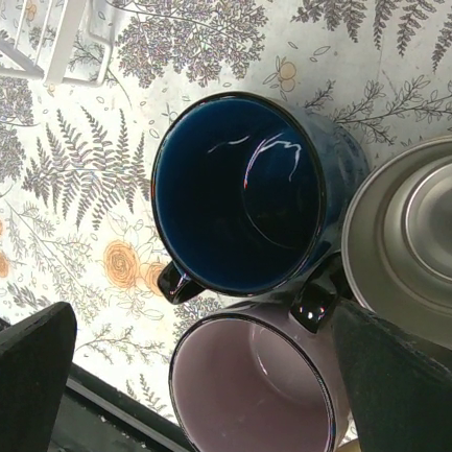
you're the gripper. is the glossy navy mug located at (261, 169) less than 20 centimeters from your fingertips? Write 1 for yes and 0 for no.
1

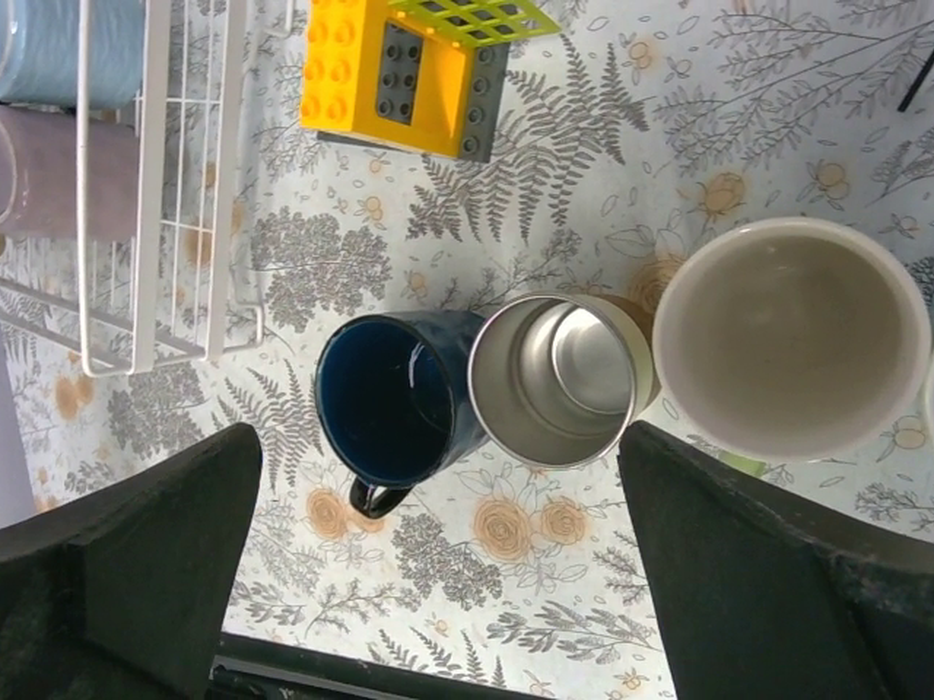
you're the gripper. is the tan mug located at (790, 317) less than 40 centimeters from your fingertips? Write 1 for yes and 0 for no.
1

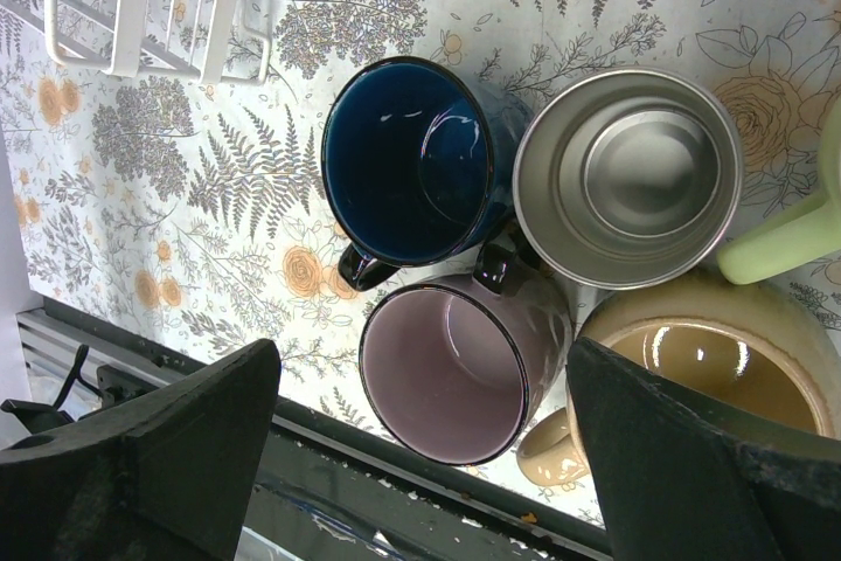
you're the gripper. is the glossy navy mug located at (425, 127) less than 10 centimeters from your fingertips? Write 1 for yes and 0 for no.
0

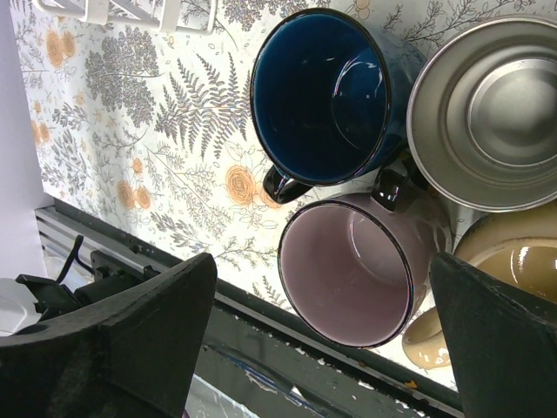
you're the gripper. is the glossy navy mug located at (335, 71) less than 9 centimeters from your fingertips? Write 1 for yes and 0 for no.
0

